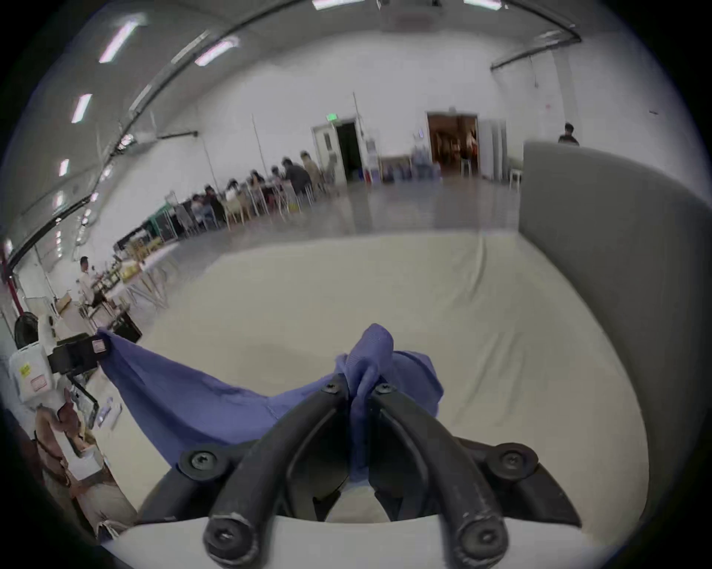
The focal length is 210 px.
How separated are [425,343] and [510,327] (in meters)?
0.255

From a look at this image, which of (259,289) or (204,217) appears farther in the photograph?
(204,217)

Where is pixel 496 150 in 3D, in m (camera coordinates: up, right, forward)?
(3.643, 3.798, 4.101)

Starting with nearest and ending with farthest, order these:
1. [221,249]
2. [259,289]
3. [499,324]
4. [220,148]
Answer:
[499,324] < [259,289] < [221,249] < [220,148]

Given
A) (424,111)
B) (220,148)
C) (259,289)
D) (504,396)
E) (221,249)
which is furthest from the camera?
(220,148)

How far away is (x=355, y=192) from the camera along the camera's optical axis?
16.511ft

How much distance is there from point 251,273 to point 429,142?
6.473 metres

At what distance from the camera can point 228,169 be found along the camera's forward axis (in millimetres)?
6193

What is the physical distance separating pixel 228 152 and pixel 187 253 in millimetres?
4585

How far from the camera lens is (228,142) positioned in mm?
5560

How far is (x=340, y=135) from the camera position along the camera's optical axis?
17.731ft

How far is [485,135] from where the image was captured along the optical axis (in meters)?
4.194

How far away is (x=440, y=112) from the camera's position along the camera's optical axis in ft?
14.884

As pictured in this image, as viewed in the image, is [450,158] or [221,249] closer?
[221,249]

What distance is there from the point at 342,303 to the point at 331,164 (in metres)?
4.961

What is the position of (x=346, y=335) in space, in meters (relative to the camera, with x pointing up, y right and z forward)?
(-0.143, -0.025, 0.579)

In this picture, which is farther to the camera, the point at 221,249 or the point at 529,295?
the point at 221,249

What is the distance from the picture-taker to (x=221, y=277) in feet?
3.517

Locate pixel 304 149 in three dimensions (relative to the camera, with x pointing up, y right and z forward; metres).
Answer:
(4.339, -1.650, 5.720)

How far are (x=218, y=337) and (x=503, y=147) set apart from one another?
677.9 cm

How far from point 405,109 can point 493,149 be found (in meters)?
2.766

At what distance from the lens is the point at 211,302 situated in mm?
858

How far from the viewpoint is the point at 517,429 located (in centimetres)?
27.1
